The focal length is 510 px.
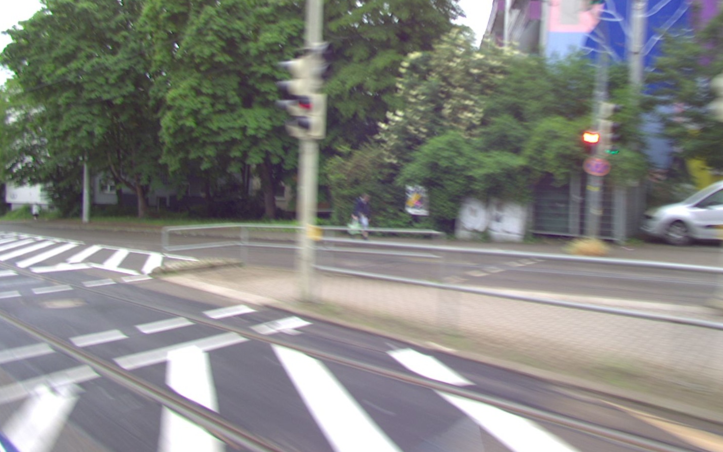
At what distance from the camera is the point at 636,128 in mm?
13810

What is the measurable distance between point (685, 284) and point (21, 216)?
57.5m

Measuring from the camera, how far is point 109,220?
3860 centimetres

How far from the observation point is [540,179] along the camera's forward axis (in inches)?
614

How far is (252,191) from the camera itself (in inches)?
2100

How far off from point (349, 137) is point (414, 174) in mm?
8993

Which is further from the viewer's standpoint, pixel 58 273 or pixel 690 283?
pixel 58 273

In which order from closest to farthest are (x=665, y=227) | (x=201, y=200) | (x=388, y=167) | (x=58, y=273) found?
(x=58, y=273), (x=665, y=227), (x=388, y=167), (x=201, y=200)

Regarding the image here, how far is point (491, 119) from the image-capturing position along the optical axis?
55.6 feet

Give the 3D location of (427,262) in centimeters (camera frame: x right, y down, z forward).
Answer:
(142, 75, 1085)

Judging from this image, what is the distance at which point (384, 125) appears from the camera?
61.5 ft

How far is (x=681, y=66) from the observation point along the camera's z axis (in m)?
13.6

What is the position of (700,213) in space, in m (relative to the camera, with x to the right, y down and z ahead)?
(8.67, -0.30, 12.32)

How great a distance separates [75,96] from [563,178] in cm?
2873

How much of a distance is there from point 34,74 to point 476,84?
29176 millimetres

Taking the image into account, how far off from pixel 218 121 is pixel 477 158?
15.2 m

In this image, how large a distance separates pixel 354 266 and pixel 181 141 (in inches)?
769

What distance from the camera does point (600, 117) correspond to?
13605 millimetres

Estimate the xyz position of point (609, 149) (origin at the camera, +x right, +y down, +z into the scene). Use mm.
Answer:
(6017, -1795, 11783)

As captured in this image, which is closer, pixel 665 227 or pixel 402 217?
pixel 665 227

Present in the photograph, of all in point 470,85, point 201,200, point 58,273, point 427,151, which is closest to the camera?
point 58,273

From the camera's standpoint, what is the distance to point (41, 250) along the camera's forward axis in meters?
16.9

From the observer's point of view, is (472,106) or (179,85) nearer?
(472,106)
